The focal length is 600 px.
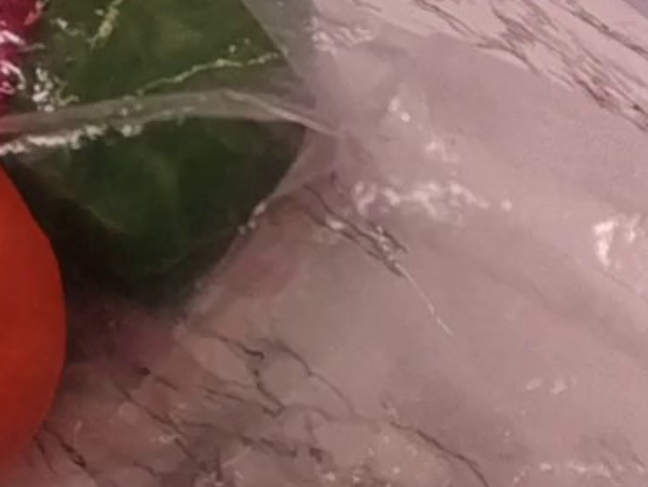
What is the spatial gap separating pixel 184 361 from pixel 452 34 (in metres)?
0.203

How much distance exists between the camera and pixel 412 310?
0.170 metres

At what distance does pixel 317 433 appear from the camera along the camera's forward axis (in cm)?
14.2

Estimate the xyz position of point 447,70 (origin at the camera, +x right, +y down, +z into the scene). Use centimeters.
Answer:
(5.4, -7.3, 24.9)

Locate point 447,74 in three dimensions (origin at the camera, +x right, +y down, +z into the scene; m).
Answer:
(0.054, -0.071, 0.248)

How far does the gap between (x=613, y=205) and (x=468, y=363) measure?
10.7 centimetres

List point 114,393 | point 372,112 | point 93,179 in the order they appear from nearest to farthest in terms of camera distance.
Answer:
point 93,179 < point 114,393 < point 372,112

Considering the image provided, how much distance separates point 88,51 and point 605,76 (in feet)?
0.867

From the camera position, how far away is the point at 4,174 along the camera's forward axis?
99 mm

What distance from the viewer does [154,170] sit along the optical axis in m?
0.121

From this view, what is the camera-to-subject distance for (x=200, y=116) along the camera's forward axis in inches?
4.95

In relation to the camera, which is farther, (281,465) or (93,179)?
(281,465)

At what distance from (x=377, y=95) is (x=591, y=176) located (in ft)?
0.305

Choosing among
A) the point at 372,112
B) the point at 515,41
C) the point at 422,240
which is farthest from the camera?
the point at 515,41

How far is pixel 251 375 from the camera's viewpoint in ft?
0.481

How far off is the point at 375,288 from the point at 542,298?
5.7cm

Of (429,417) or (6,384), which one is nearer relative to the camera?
(6,384)

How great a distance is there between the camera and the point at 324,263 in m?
0.173

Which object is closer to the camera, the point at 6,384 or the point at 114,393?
the point at 6,384

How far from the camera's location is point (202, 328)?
0.151 m

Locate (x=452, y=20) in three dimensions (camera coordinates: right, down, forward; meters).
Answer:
(0.065, -0.108, 0.279)

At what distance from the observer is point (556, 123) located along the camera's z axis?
0.247 m

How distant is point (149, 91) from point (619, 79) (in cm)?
26.4
